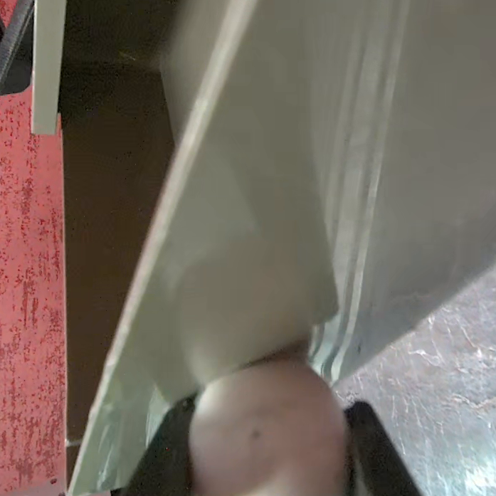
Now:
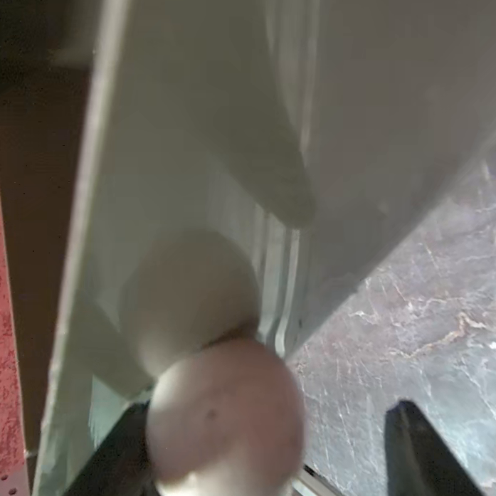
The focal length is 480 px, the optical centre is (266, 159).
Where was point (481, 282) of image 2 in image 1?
out of view
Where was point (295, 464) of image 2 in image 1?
moved
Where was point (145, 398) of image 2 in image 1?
moved
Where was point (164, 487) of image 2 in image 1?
moved
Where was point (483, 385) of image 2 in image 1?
out of view
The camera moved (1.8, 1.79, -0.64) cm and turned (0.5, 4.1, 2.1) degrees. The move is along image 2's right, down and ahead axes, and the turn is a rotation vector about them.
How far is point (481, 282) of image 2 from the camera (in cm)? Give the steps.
Same point in image 1: out of view, so can't triangulate
Depth by eye ≈ 23.0 cm
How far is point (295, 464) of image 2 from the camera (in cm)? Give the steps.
Same point in image 1: it moved, so can't triangulate
Depth by eye ≈ 8.1 cm
